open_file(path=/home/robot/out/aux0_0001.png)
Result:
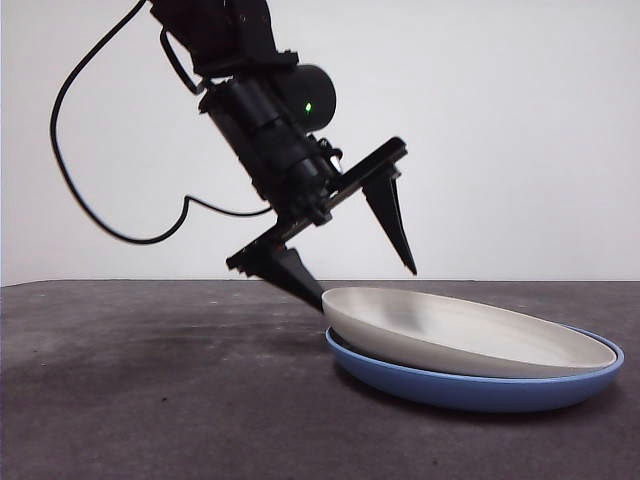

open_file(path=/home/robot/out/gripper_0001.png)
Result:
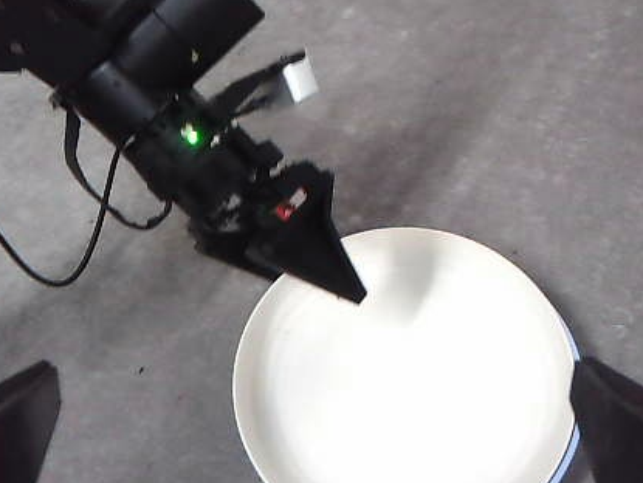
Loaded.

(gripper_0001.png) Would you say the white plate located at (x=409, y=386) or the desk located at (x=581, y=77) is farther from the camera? desk
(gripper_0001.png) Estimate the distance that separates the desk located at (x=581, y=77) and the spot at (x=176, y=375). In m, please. 0.392
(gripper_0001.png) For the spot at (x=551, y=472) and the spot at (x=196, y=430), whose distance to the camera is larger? spot at (x=196, y=430)
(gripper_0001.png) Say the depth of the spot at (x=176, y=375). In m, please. 0.496
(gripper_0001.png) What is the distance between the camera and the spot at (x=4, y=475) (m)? 0.106
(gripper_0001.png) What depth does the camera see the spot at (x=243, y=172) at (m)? 0.361
